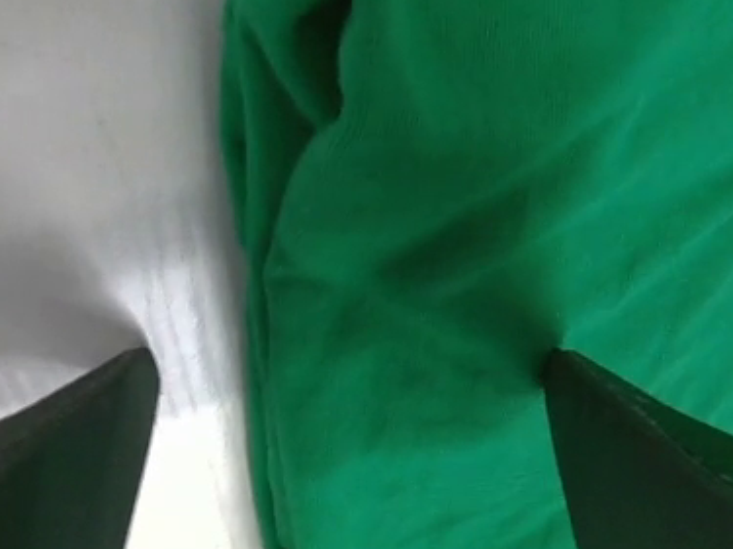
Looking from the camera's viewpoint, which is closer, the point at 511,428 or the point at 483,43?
the point at 483,43

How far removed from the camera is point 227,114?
12.0 centimetres

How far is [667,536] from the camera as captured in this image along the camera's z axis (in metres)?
0.09

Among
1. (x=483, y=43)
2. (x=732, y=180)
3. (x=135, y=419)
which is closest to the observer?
(x=483, y=43)

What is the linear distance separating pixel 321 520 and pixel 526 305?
0.06 metres

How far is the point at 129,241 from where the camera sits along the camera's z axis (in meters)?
0.13

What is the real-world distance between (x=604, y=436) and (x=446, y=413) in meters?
0.04

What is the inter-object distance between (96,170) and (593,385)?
8.5cm

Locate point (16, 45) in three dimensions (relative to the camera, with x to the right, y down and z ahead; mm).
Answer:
(-48, -31, 103)

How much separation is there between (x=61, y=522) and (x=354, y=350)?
0.06 m

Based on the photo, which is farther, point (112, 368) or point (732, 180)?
point (732, 180)

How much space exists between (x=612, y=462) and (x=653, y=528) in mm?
16

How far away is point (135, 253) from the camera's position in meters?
0.13

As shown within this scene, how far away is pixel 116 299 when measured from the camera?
133 millimetres

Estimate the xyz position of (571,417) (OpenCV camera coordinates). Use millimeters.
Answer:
(35, 25, 130)

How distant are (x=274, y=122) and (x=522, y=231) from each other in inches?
1.87

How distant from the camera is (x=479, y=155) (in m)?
0.12

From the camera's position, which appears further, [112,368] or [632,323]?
[632,323]

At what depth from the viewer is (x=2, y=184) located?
0.370ft

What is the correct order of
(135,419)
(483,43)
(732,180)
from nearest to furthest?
(483,43), (135,419), (732,180)

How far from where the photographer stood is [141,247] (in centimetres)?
13.0

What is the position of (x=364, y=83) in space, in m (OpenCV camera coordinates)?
(-0.001, -0.026, 0.105)

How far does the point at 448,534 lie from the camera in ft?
0.58
